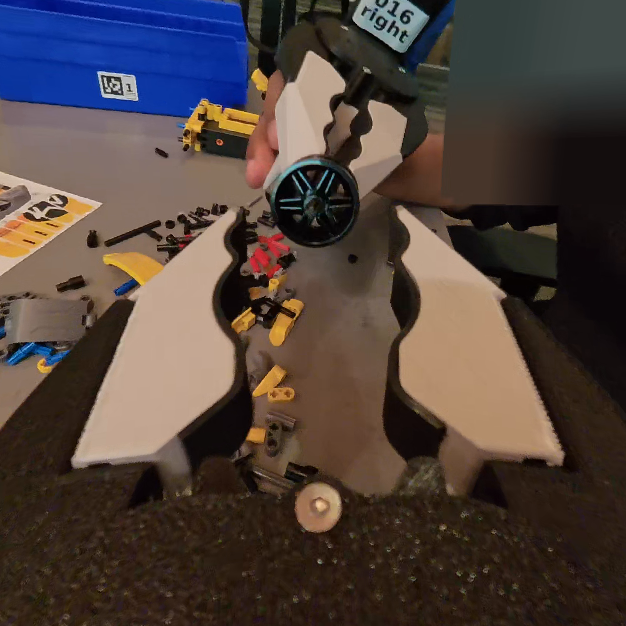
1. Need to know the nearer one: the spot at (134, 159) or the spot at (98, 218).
the spot at (98, 218)
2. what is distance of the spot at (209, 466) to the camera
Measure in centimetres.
That's 6.4 cm.
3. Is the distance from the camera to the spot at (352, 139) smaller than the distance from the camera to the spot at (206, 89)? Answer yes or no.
Yes.
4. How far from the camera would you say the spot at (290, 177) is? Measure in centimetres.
It's roughly 13.5 cm from the lens.
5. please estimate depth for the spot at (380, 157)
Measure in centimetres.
It's roughly 17.3 cm from the lens.
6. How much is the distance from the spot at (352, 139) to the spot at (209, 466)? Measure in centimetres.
That's roughly 15.4 cm.
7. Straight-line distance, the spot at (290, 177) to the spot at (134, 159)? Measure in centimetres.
~33.3 cm
